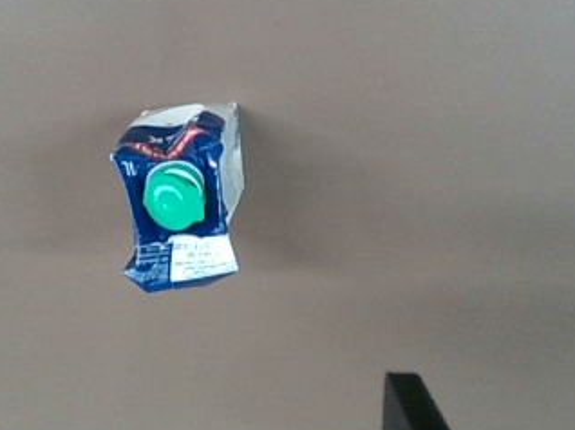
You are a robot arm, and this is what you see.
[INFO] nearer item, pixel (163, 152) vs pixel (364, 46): Pixel (163, 152).
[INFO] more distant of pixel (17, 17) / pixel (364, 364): Pixel (364, 364).
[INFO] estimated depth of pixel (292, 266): 574mm.
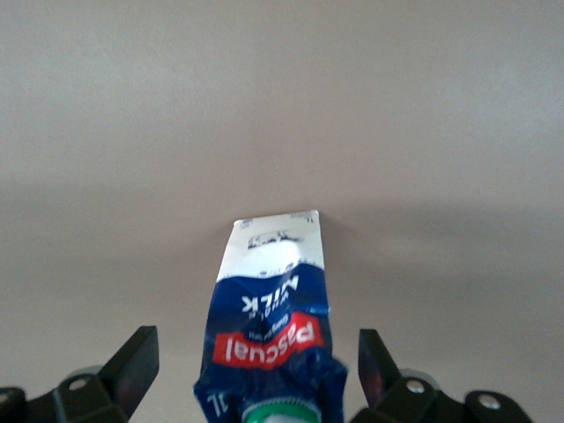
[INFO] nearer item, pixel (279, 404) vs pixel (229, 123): Pixel (279, 404).
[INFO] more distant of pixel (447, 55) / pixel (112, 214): Pixel (112, 214).
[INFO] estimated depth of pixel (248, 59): 277mm.
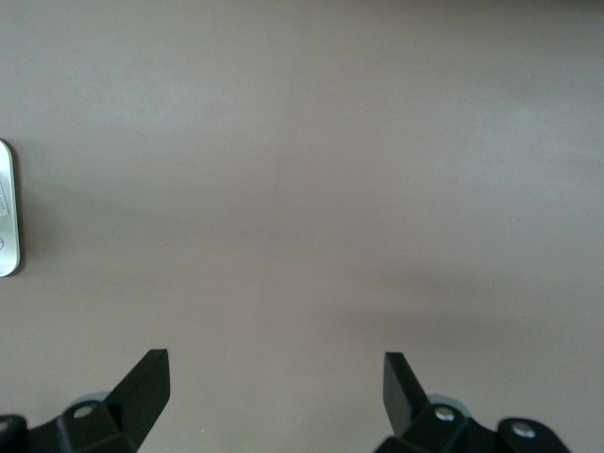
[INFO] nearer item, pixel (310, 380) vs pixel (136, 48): Pixel (136, 48).
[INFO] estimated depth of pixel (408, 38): 528mm.
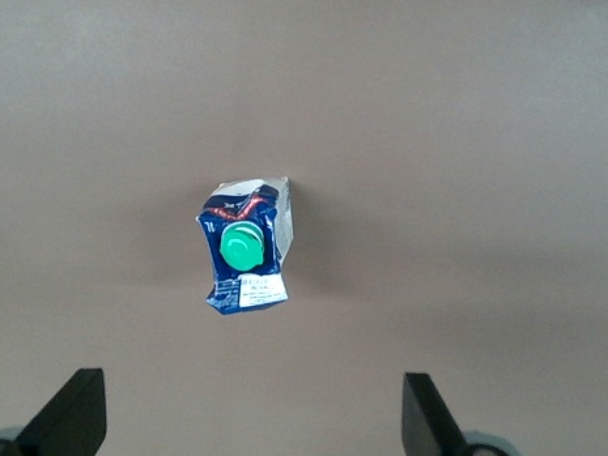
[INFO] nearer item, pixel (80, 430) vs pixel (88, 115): Pixel (80, 430).
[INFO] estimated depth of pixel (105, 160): 543mm.
